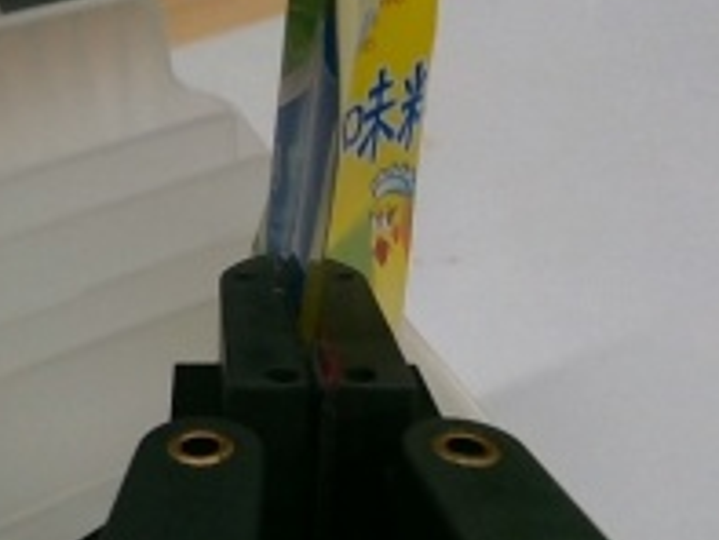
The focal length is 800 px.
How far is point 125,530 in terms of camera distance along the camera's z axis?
0.195 feet

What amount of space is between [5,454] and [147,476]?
19.0cm

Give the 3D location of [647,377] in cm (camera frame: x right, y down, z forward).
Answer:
(9.5, 3.7, 29.0)

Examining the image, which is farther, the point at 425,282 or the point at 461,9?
the point at 461,9

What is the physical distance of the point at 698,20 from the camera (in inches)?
17.93

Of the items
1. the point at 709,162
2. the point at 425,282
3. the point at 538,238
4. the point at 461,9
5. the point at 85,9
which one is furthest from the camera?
the point at 461,9

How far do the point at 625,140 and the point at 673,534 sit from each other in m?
0.19

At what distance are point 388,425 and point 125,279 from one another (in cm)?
21.0

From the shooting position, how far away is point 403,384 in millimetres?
84

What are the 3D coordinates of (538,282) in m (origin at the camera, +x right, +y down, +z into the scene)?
(0.065, 0.005, 0.313)

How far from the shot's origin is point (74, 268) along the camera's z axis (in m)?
0.27

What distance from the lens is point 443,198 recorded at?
33.8cm

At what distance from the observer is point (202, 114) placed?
0.29 m

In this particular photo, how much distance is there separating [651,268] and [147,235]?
191 millimetres

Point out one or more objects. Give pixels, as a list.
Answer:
- pouch (370, 114)

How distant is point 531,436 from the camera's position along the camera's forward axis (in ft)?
0.88

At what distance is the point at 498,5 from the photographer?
448 millimetres
